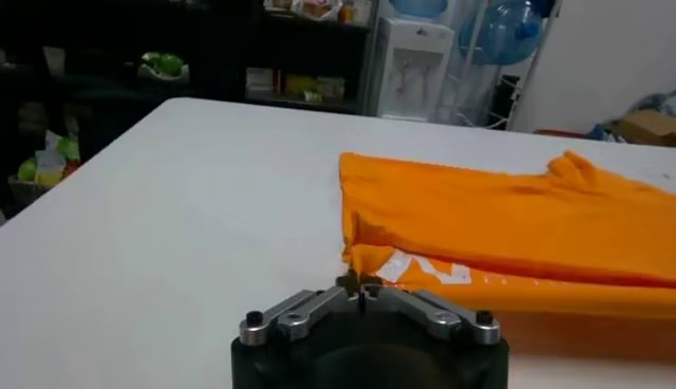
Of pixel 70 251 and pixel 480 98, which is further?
pixel 480 98

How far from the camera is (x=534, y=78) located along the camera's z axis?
2.048m

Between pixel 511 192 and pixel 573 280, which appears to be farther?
pixel 511 192

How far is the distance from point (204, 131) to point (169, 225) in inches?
8.90

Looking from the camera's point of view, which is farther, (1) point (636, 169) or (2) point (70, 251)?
(1) point (636, 169)

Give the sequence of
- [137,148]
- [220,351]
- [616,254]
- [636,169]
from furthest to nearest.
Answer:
[636,169] > [137,148] > [616,254] > [220,351]

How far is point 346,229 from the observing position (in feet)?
1.105

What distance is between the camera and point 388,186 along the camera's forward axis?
0.428 m

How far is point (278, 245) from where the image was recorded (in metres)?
0.321

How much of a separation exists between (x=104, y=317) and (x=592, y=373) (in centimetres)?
34.1

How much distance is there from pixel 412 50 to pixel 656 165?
114.5cm

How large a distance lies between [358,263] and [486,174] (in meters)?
0.274

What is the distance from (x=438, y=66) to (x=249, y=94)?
3.060ft

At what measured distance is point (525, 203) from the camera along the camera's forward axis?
1.413 ft

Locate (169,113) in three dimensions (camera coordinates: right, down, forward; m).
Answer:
(-0.275, -0.135, 0.553)

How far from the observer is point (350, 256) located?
30.7 centimetres

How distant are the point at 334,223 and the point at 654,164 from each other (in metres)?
0.634

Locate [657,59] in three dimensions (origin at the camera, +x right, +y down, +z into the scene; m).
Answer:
(1.861, -0.810, 2.025)

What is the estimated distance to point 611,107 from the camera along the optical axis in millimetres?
2166

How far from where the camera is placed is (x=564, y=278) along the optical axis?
1.020 ft

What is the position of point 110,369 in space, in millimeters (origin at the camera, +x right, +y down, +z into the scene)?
(-139, 103, 207)

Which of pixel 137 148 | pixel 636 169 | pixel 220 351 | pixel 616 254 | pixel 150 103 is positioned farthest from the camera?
pixel 150 103

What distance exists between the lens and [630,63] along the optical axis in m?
2.032
